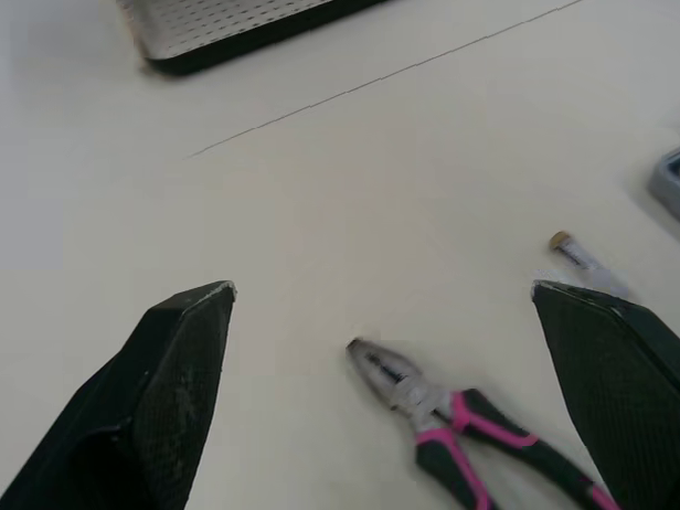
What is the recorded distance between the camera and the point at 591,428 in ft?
0.257

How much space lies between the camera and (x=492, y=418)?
0.208 m

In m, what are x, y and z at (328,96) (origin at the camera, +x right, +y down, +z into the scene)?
(-0.010, -0.141, 0.384)

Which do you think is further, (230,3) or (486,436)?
(230,3)

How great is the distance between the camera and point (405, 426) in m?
0.226

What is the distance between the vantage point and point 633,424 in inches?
2.64

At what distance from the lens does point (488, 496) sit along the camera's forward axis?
193mm

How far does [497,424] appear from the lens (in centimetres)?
20.7

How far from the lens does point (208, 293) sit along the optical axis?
9.0cm

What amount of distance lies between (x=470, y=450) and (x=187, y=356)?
0.614 ft

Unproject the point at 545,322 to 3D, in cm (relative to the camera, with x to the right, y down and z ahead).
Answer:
(4.7, 1.6, 9.8)

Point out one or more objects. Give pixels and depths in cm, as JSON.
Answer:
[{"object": "pliers", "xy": [467, 429], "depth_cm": 21.1}]

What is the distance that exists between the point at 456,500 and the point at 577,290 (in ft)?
0.523

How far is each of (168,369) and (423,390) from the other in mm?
176

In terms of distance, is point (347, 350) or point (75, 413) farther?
point (347, 350)

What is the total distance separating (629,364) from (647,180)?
29.1 cm

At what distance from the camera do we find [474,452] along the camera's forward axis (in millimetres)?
215

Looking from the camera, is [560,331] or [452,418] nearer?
[560,331]
